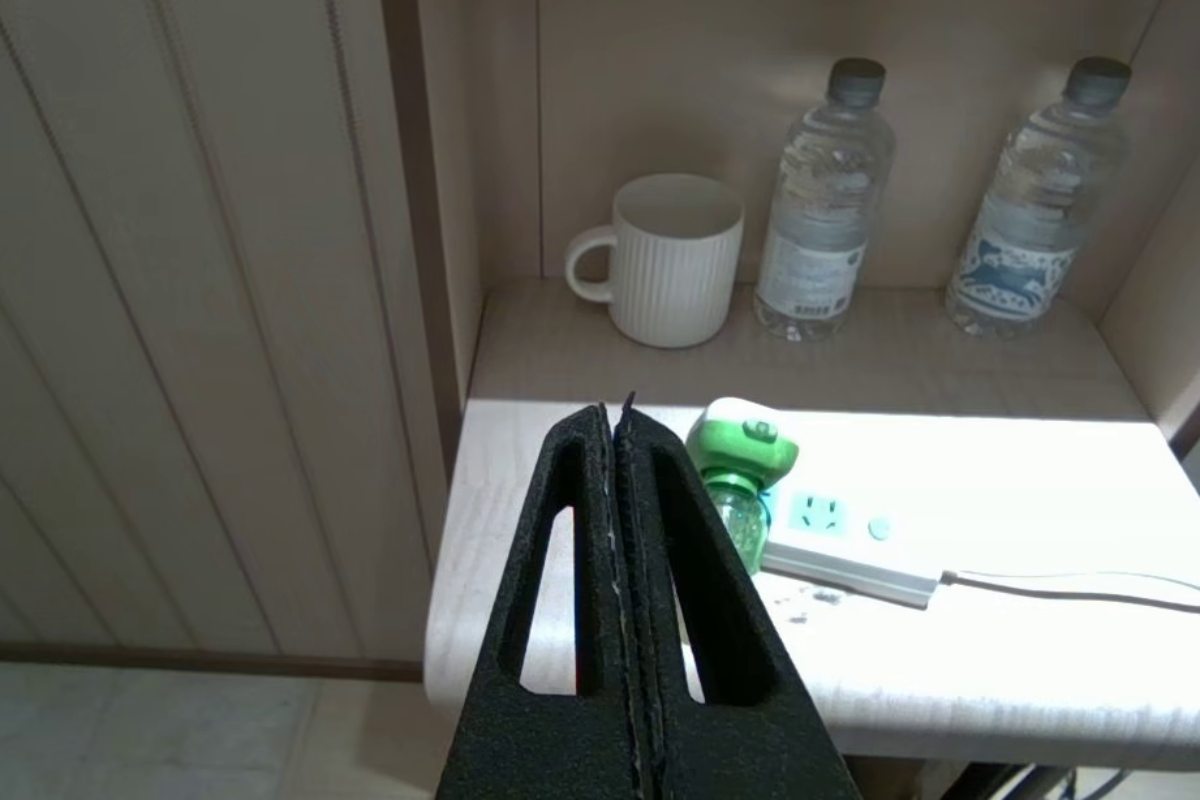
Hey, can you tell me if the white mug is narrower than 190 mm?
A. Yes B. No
A.
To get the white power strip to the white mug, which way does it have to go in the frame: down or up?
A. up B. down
A.
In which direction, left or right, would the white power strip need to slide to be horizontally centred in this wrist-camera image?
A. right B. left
B.
